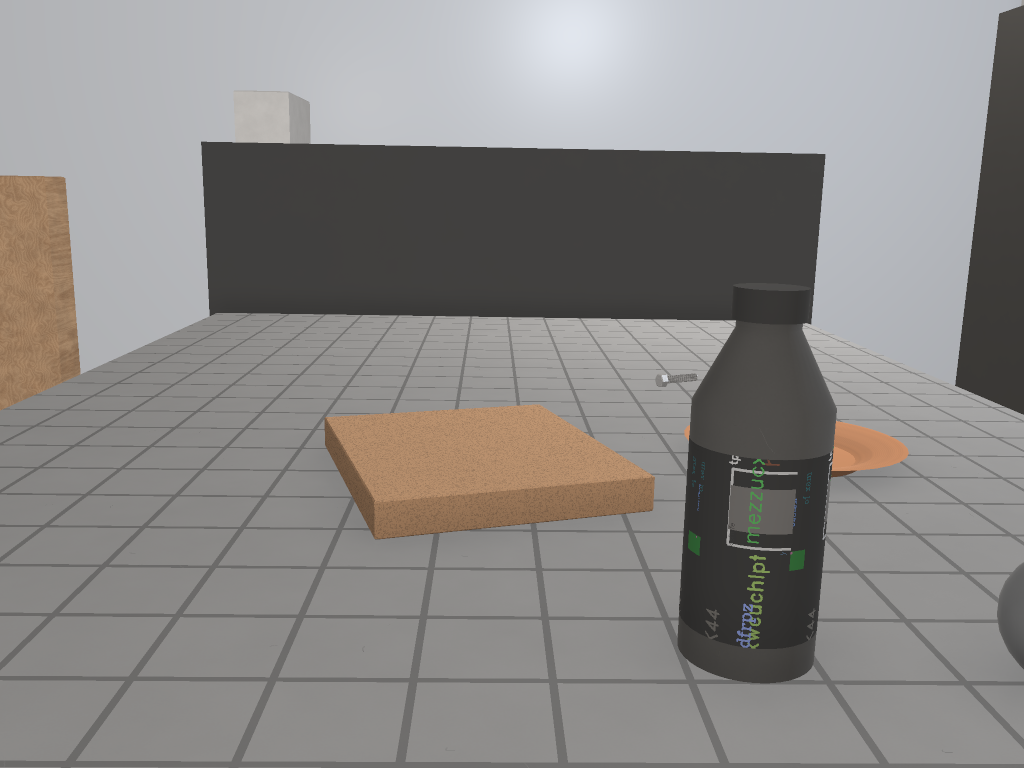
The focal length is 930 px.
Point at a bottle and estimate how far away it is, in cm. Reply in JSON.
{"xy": [757, 495], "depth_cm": 35.8}
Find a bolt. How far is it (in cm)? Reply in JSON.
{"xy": [674, 379], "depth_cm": 94.4}
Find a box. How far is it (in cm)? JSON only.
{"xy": [479, 470], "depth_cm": 57.2}
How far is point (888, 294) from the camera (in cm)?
462.5
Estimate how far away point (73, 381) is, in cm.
91.4
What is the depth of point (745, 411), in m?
0.35
